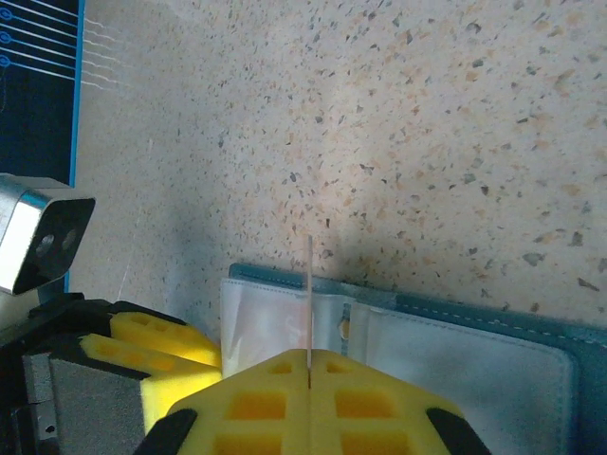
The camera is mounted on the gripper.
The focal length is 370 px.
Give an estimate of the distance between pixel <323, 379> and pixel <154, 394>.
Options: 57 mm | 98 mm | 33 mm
98 mm
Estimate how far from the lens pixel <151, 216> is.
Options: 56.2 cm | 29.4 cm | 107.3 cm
29.4 cm
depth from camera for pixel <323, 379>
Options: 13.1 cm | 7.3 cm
7.3 cm
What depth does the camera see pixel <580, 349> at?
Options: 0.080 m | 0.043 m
0.080 m
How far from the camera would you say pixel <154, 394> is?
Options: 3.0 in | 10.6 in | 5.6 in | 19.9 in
5.6 in
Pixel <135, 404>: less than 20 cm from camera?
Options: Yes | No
Yes
